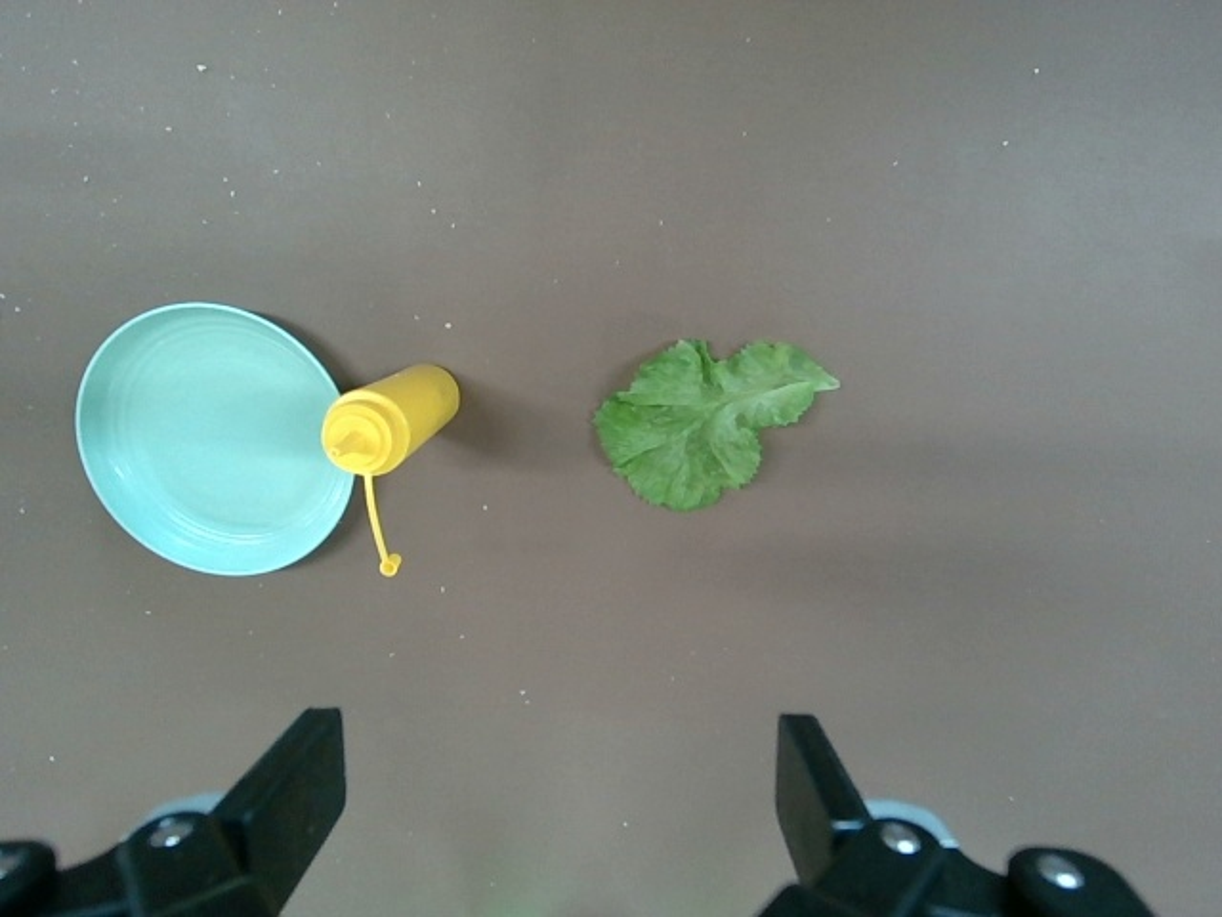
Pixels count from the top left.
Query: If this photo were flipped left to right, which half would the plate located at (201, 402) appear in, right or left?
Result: right
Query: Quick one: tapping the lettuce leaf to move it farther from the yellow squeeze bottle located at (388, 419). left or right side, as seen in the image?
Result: left
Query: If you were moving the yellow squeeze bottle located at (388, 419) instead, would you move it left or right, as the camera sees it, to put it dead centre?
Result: right
